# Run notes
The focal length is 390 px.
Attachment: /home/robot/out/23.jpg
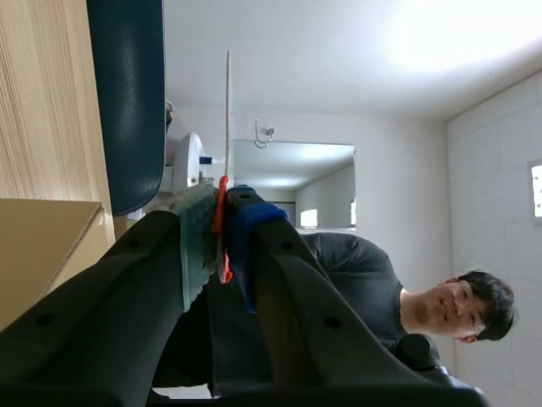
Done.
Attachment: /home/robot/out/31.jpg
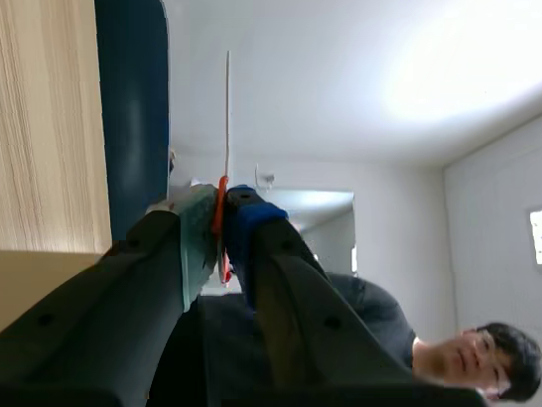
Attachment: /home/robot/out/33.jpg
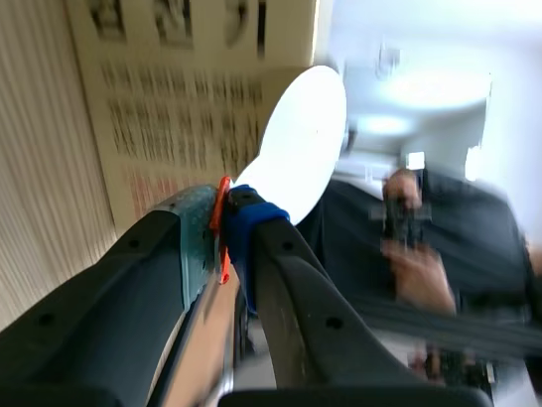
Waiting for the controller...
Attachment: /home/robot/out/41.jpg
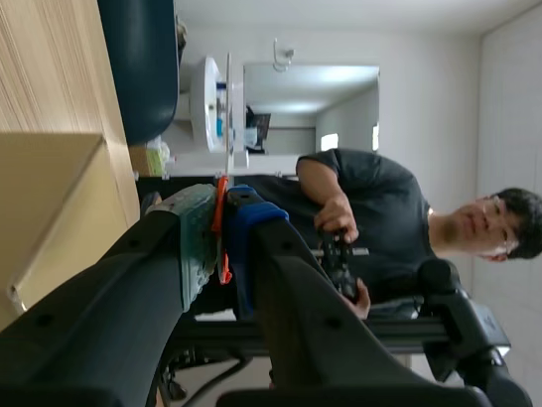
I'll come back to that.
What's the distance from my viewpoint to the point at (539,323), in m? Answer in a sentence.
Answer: In camera coordinates, the point at (539,323) has a depth of 2.14 m.
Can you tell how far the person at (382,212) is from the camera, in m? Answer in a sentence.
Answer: In this image, the depth of the person at (382,212) is roughly 1.11 m.
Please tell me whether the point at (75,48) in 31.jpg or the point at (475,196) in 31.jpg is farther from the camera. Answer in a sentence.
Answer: Between the point at (75,48) in 31.jpg and the point at (475,196) in 31.jpg, the more distant from the lens is the point at (475,196) in 31.jpg.
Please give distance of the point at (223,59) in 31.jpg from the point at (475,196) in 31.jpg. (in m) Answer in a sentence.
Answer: The Euclidean distance from the point at (223,59) in 31.jpg to the point at (475,196) in 31.jpg measures 1.83 m.
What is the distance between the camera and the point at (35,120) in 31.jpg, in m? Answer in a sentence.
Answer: The z-distance from the camera to the point at (35,120) in 31.jpg is 0.33 m.
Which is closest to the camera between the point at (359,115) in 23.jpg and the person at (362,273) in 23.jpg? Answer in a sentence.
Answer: Of the two, the point at (359,115) in 23.jpg and the person at (362,273) in 23.jpg, the one nearest the camera is the person at (362,273) in 23.jpg.
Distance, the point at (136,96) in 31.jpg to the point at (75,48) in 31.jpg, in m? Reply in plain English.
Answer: Straight-line distance, the point at (136,96) in 31.jpg to the point at (75,48) in 31.jpg: 0.15 m.
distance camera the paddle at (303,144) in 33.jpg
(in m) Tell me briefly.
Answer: The paddle at (303,144) in 33.jpg sits 0.17 m from the camera.
